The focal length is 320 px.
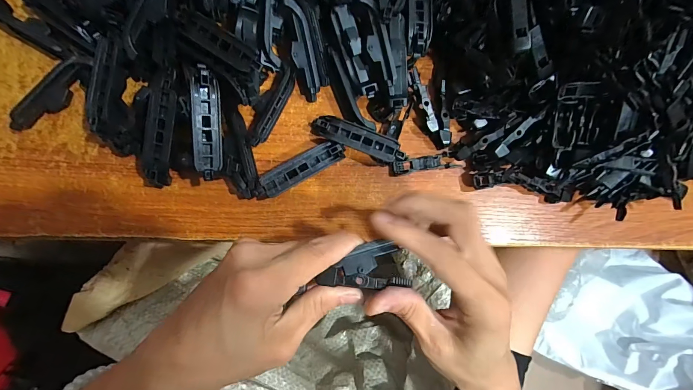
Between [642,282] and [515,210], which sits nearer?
[515,210]

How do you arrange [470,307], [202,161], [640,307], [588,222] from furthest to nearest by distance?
[640,307] → [588,222] → [202,161] → [470,307]

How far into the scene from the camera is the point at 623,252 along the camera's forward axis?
2.998 feet

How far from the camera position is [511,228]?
0.267 metres

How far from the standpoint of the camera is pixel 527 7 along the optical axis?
21.9 cm

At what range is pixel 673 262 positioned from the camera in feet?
3.043

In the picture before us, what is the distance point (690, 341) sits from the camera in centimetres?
79.0

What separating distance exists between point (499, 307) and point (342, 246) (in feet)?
0.288

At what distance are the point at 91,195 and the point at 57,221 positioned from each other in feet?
0.097

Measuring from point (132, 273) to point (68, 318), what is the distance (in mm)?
67

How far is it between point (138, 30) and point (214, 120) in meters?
0.087

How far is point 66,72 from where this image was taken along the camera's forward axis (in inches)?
9.53

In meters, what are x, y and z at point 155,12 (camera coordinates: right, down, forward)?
(-0.136, -0.130, 0.231)

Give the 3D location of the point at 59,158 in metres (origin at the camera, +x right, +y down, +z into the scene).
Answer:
(-0.219, -0.028, 0.248)

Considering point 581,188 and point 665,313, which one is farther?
point 665,313

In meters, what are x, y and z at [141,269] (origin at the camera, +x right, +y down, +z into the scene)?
(-0.191, 0.069, 0.302)

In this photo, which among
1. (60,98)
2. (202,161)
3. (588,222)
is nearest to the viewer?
(202,161)

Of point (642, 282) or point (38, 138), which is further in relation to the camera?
point (642, 282)

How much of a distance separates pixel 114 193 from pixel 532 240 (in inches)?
13.09

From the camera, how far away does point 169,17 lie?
23.2 centimetres

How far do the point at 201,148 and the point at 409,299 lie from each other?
167 millimetres

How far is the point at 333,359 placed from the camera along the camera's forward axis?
0.376 metres

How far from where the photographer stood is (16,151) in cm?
24.5
